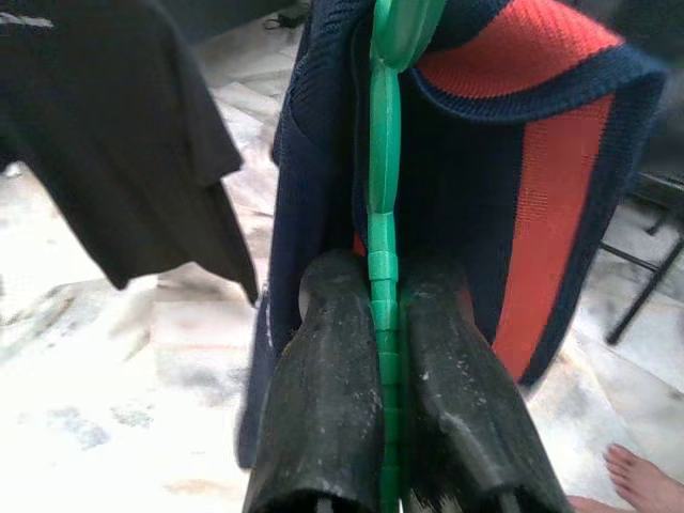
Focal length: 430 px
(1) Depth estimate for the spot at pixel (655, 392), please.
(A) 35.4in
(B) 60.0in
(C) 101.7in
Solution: (A)
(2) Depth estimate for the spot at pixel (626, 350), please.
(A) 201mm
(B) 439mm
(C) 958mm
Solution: (C)
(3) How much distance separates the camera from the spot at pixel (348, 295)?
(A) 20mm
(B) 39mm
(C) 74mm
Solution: (C)
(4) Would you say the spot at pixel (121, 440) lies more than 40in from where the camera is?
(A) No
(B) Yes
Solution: (A)
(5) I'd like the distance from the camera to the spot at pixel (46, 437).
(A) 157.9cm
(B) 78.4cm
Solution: (B)
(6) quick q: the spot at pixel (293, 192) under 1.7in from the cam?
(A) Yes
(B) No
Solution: (B)
